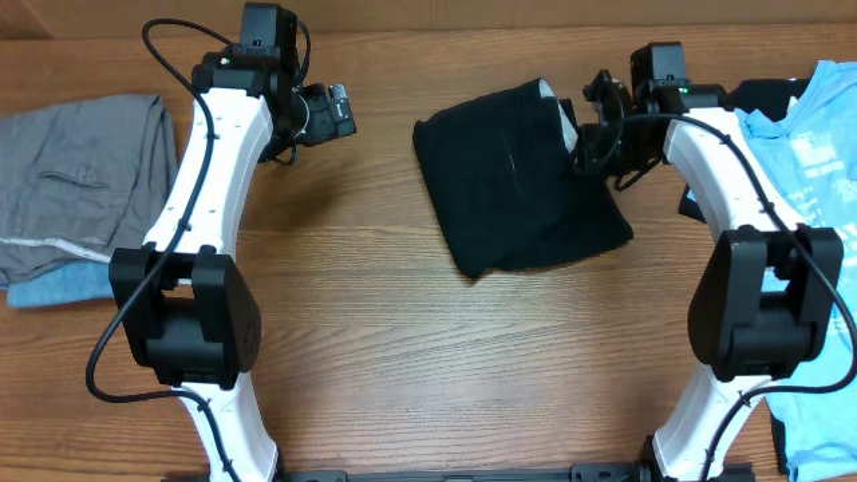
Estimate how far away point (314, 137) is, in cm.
76.3
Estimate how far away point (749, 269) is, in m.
0.482
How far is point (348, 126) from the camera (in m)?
0.778
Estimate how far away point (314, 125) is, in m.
0.763
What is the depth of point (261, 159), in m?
0.799
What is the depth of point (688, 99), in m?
0.632
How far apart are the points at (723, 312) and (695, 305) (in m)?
0.053
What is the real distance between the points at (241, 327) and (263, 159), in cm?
34.6
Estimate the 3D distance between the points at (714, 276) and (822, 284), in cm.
7.9
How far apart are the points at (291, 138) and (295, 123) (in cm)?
4.2
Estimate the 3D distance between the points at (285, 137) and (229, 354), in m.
0.327
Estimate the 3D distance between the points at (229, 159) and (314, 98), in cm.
26.0
